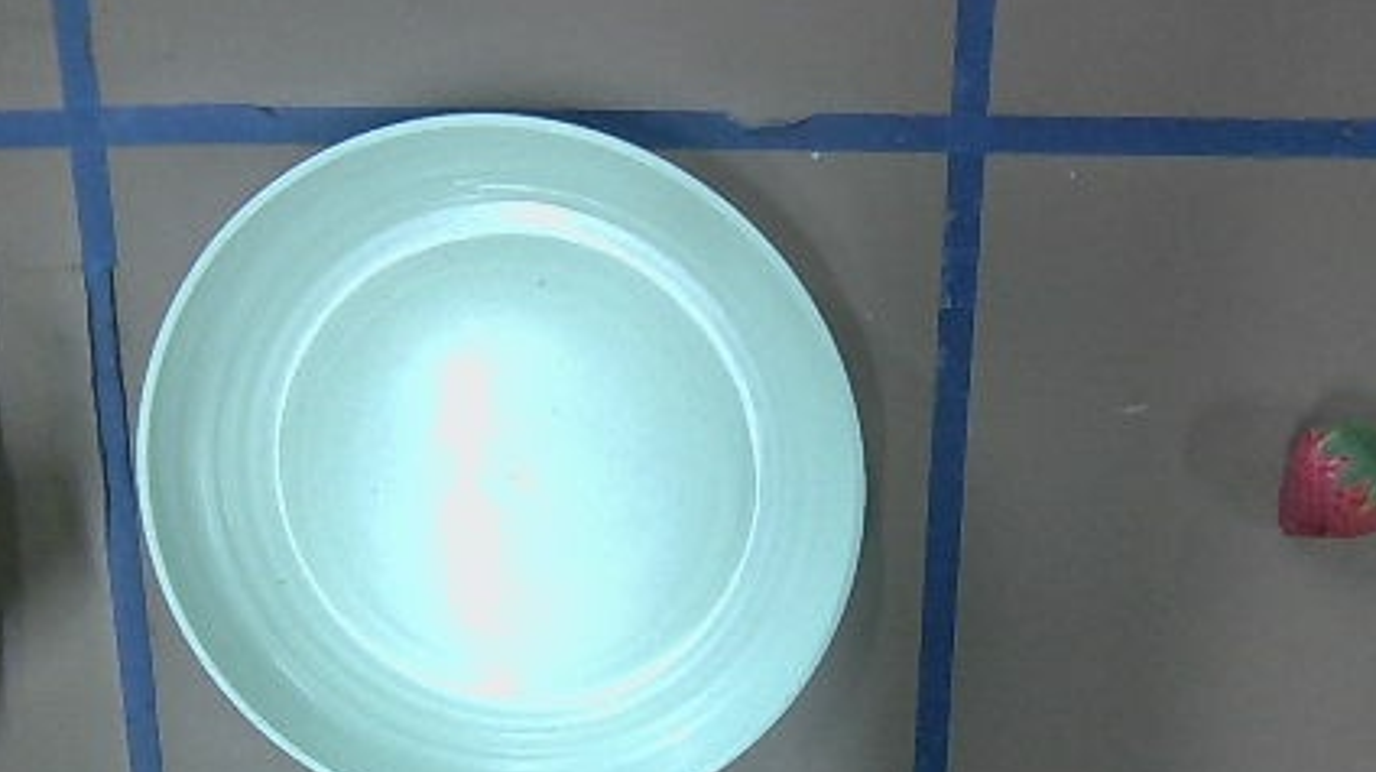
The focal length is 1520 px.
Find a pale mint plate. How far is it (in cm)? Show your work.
Location: (501, 468)
Edges: (156, 357), (849, 588)
Apparent span = √((849 - 156)² + (588 - 357)²) = 730 px
Physical span ≈ 19.6 cm
Distance = focal length · physical span / apparent span = 1520 · 19.6 / 730 = 40.8 cm
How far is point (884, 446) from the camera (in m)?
0.427
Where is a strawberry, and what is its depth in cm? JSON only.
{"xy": [1345, 488], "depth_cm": 39.7}
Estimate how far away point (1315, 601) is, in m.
0.437
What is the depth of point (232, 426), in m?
0.420
